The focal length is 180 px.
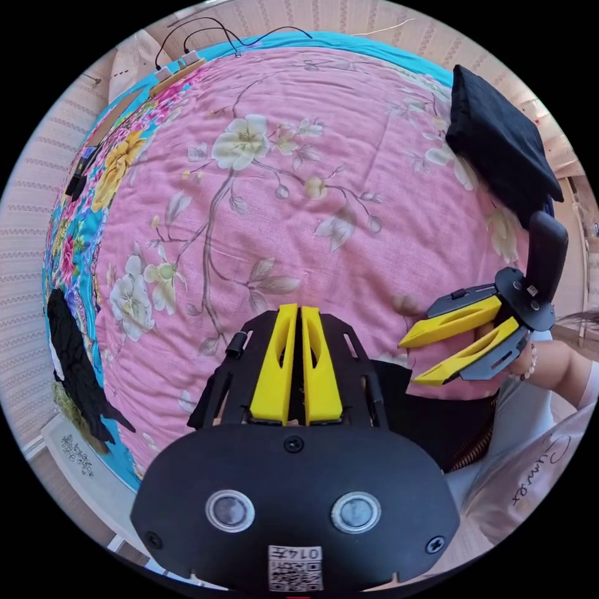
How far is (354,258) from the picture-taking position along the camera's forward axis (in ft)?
0.587

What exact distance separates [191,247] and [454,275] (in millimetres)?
322

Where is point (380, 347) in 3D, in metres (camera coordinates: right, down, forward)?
(0.091, 0.053, 0.183)

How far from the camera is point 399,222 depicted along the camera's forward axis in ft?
0.569

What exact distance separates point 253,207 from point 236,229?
30 mm

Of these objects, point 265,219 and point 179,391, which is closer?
point 265,219

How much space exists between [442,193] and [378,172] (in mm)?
94

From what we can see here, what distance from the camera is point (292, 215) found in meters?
0.183

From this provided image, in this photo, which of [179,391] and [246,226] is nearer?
[246,226]

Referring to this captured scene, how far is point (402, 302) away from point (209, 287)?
22.0 cm

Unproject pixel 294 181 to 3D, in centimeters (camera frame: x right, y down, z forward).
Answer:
(-0.6, -13.7, 18.0)

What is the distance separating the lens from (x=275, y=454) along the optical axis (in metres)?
0.041

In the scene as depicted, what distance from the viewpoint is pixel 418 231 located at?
0.171 meters

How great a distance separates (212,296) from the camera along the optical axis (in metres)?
0.193

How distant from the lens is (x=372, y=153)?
172 mm

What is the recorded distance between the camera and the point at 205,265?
0.188 m

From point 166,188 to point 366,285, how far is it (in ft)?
0.982

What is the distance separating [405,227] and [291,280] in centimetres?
14.5

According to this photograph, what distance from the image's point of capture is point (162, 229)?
7.36 inches

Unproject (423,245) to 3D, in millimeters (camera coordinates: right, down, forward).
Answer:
(145, -64, 172)
